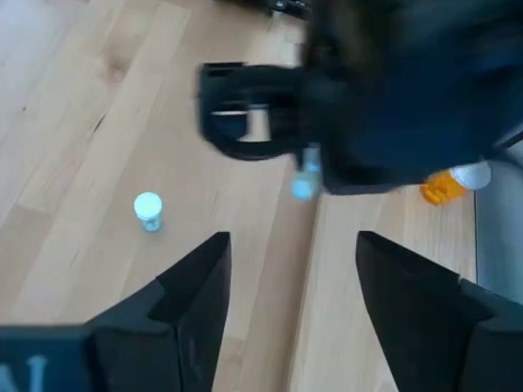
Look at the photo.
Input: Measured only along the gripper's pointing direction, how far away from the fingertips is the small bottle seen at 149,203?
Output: 23.4 centimeters
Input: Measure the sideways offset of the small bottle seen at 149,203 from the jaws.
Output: 11.8 centimeters left
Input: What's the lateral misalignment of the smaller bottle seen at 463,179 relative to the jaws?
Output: 21.0 centimeters right
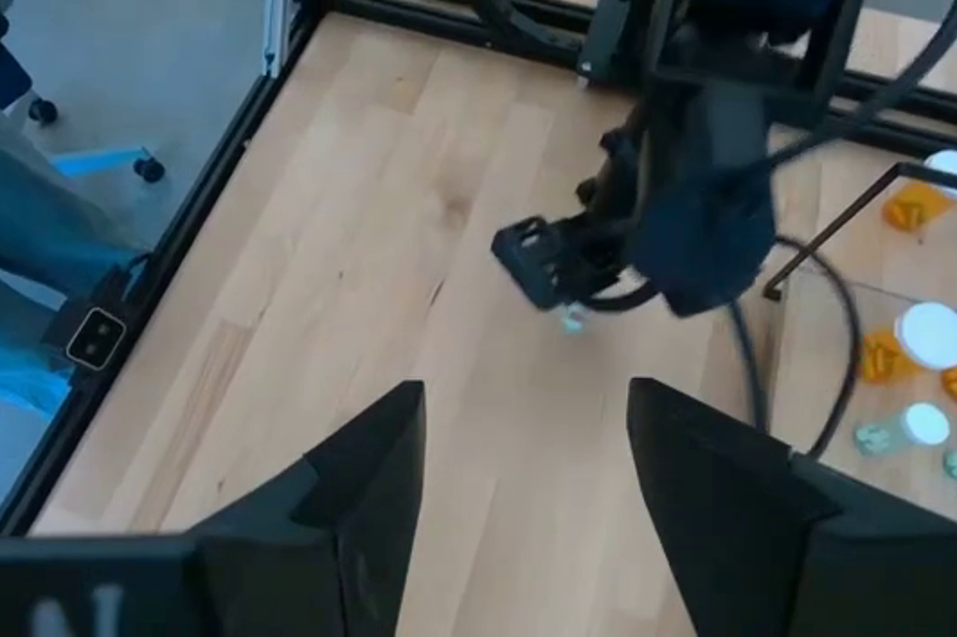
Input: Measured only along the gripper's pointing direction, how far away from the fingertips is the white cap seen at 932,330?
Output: 25.9 centimeters
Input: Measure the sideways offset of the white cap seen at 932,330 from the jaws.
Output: 29.5 centimeters right
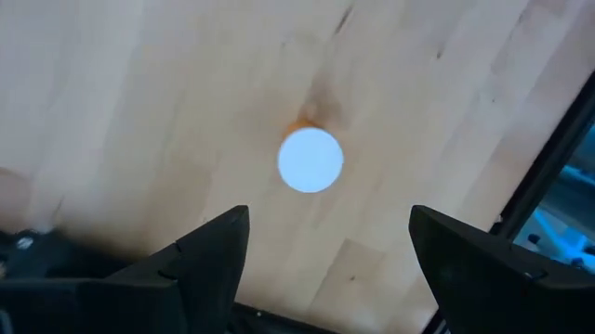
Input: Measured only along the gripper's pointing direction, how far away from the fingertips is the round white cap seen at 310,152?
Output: 10.1 centimeters
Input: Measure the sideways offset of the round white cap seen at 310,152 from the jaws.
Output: 0.3 centimeters left
